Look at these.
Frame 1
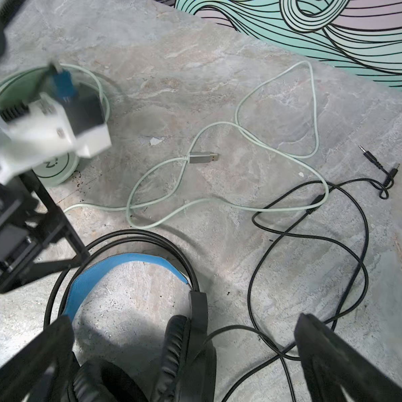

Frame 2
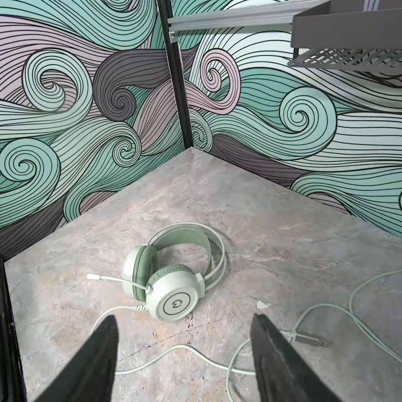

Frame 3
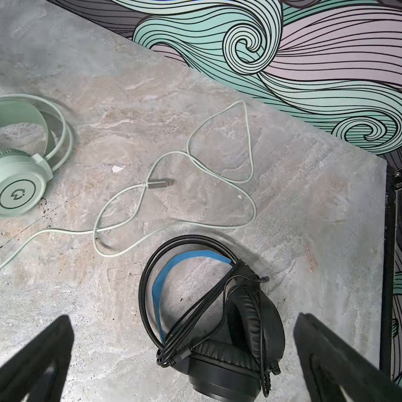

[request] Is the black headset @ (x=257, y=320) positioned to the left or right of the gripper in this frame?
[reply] Right.
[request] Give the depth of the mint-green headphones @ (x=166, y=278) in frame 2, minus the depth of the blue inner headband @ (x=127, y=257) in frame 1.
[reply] 81 mm.
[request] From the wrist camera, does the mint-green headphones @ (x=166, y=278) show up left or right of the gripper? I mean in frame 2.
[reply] Left.
